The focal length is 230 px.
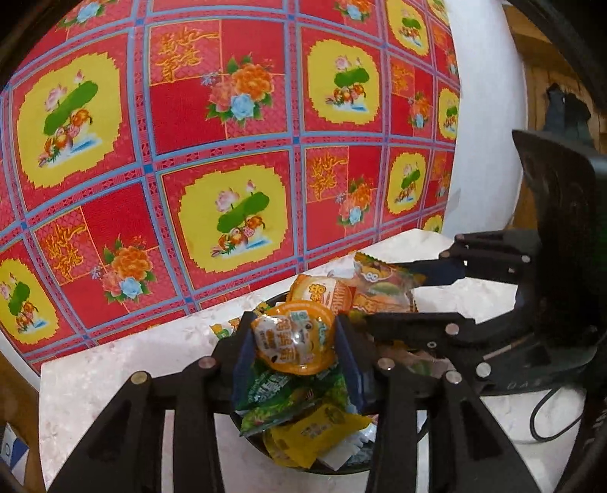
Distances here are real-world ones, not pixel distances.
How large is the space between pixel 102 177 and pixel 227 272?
0.167m

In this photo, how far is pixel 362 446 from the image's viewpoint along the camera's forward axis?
0.306 ft

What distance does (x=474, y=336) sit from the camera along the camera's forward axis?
0.258 feet

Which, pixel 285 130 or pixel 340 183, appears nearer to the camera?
pixel 285 130

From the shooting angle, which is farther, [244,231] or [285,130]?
[244,231]

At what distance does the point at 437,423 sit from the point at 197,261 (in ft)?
0.772

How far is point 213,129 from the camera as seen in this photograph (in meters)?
0.174

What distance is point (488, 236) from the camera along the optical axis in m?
0.127

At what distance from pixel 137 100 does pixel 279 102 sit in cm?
13.4

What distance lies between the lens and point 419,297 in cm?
23.1

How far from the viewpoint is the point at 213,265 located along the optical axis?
0.239 m

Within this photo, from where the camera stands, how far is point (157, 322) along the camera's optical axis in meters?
0.228

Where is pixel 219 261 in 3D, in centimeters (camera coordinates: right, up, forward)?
(-8.0, -0.4, 24.1)

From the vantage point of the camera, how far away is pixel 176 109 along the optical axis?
0.481 ft

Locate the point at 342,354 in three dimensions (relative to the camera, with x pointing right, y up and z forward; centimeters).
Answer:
(2.1, -4.1, 9.2)

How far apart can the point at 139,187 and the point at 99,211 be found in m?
0.044

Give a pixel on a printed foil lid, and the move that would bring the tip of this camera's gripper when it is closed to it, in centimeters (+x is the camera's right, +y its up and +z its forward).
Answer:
[294, 341], offset (0.0, -0.3, -2.9)

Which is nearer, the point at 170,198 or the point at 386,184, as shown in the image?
the point at 170,198
